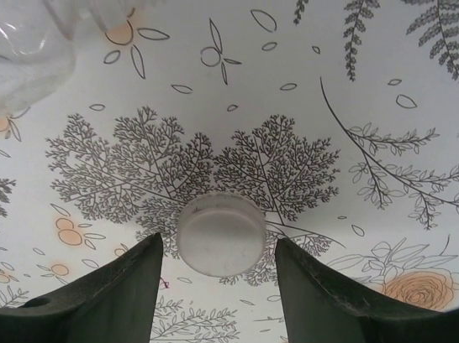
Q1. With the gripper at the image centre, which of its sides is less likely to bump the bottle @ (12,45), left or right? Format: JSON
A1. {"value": "right"}

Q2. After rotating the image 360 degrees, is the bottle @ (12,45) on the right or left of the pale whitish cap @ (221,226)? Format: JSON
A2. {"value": "left"}

